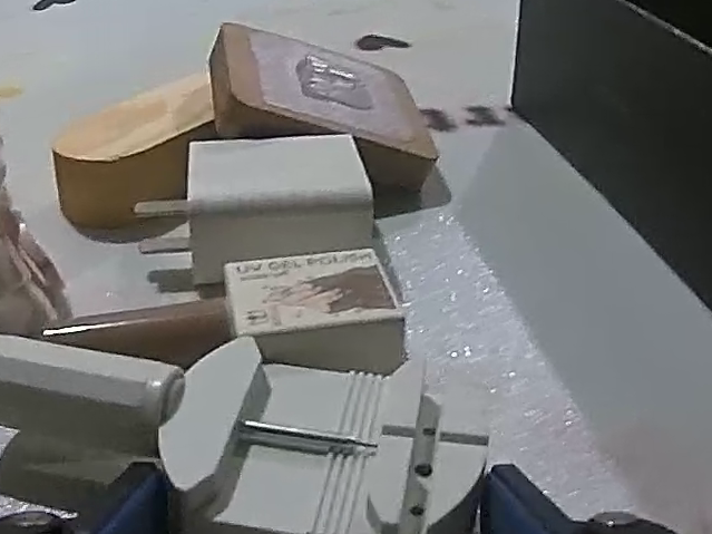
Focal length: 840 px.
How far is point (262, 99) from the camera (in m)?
0.253
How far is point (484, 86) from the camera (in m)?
0.363
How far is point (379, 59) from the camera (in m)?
0.390
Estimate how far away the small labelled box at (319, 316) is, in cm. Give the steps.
Real size ≈ 3.8 cm
Endpoints: (233, 326), (401, 308)
Size in the image = √((401 − 233)² + (326 − 308)²) = 169 px
Distance from the camera = focal length × real size ÷ size in the image = 840 × 3.8 ÷ 169 = 18.9 cm
